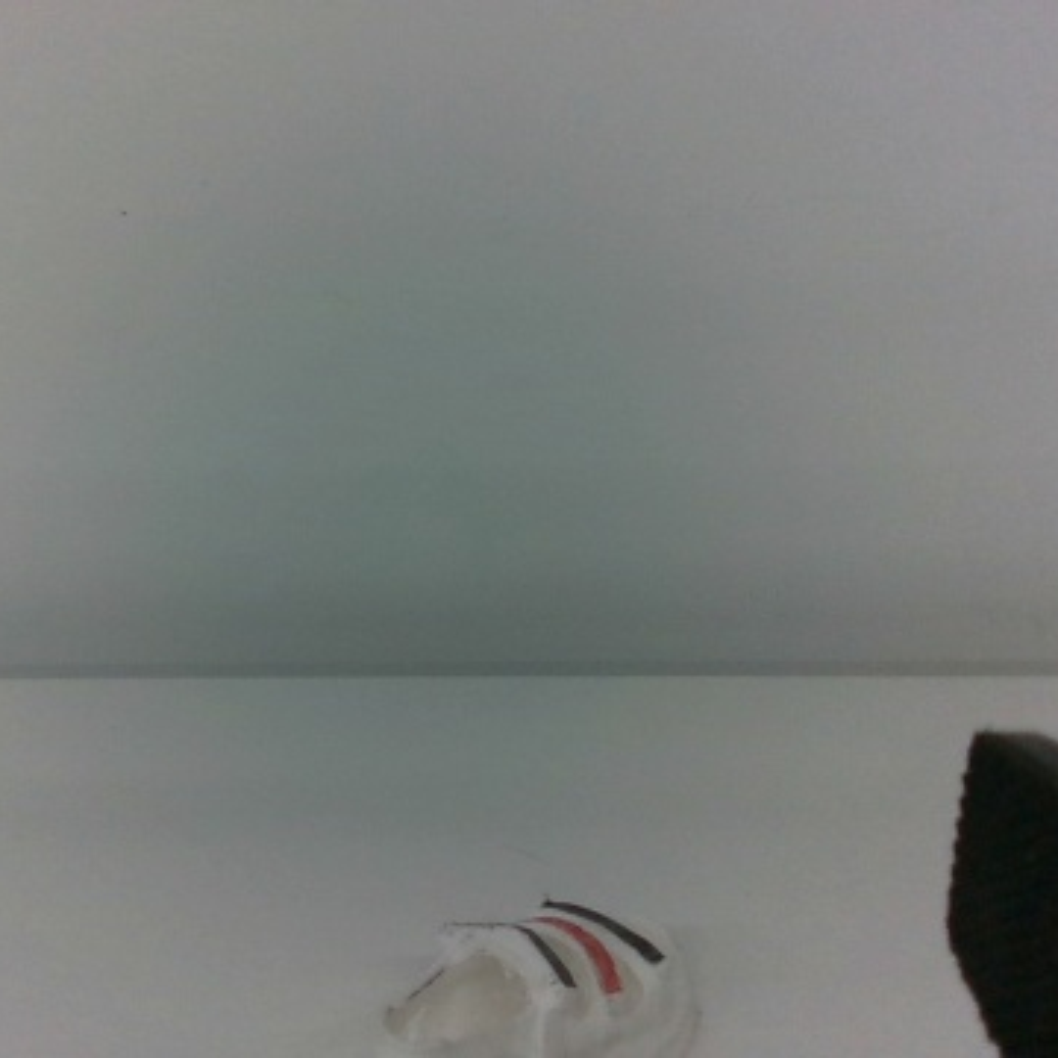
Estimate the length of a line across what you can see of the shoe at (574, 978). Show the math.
True span ≈ 8.4 cm
Edge pixels: (424, 978), (689, 978)
Span in pixels = 689 − 424 = 265 px
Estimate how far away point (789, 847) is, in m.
0.495
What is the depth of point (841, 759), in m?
0.556
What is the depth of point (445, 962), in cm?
39.2
